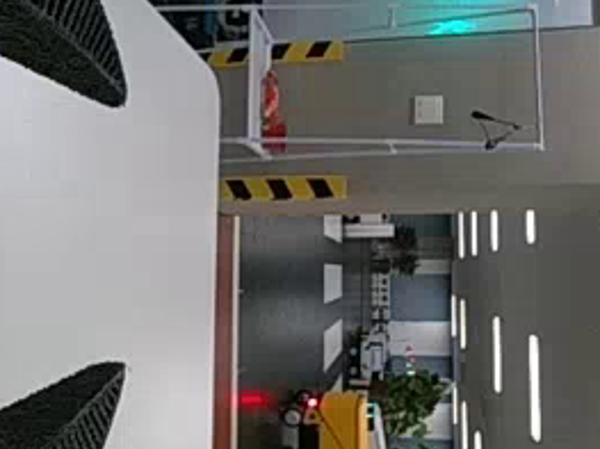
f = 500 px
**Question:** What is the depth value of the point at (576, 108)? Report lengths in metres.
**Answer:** 2.00

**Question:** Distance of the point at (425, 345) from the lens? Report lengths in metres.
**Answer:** 11.42

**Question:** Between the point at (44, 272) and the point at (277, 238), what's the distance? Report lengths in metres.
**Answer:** 4.07

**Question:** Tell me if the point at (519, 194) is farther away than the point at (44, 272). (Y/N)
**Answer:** Y

